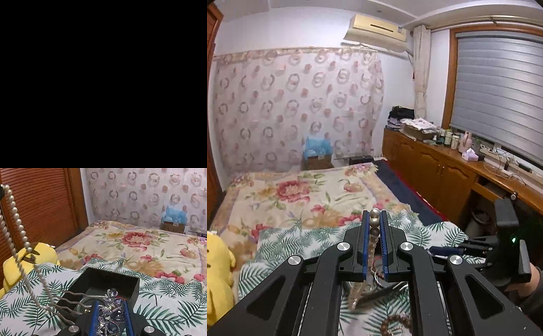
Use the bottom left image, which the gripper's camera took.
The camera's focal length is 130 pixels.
The depth gap between the palm-leaf cloth near (187,319) and the farther yellow plush toy near (24,264) is 444mm.
The floral blanket near (144,247) appears at a camera distance of 1009mm.
The blue crystal hair comb near (110,318) sits 111mm from the camera.
In camera coordinates, the spot at pixel (145,301) has a depth of 264mm.
The estimated depth of the spot at pixel (93,259) from the camera is 924mm.
The scene depth at the spot at pixel (156,306) is 246mm.
Between the spot at pixel (156,306) and the blue crystal hair comb near (110,318), the distance is 180mm.
Between the spot at pixel (155,225) and the spot at pixel (180,212), the greater distance from the camera belongs to the spot at pixel (155,225).
